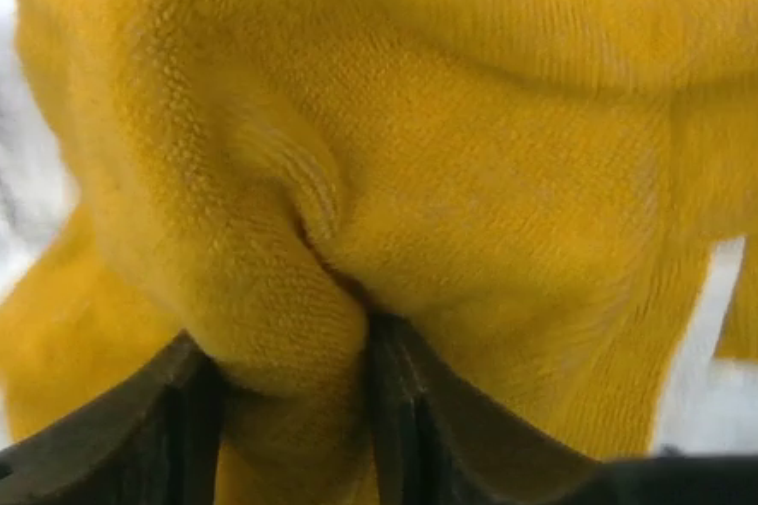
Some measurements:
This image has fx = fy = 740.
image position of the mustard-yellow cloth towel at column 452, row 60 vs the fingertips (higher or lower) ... higher
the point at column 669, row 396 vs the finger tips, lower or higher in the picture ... lower
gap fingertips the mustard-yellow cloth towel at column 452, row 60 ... 6.0 centimeters
